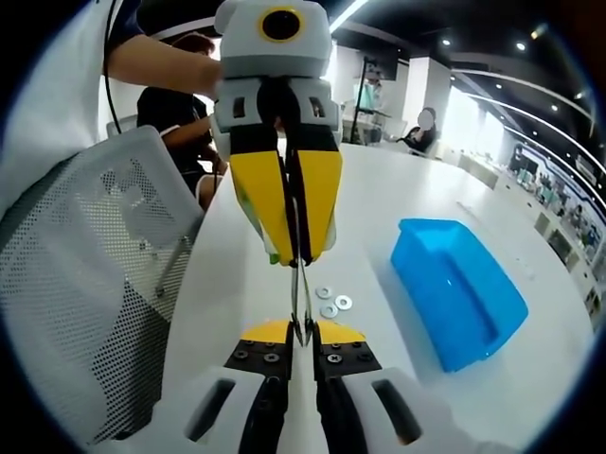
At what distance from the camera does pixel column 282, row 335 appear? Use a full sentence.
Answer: The depth at pixel column 282, row 335 is 91 mm.
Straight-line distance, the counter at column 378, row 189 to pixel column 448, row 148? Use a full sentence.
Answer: The segment joining the counter at column 378, row 189 and pixel column 448, row 148 has a length of 3328 mm.
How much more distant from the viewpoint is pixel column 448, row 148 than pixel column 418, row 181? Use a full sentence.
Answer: The depth gap between pixel column 418, row 181 and the farther pixel column 448, row 148 is 1992 mm.
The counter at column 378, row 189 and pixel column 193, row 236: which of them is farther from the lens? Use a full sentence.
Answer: As for the counter at column 378, row 189 and pixel column 193, row 236, the farther away is the counter at column 378, row 189.
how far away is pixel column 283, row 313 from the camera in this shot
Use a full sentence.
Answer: The camera is separated from pixel column 283, row 313 by 160 mm.
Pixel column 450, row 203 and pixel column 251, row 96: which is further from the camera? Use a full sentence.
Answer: Comparing pixel column 251, row 96 and pixel column 450, row 203, the more distant object is pixel column 450, row 203.
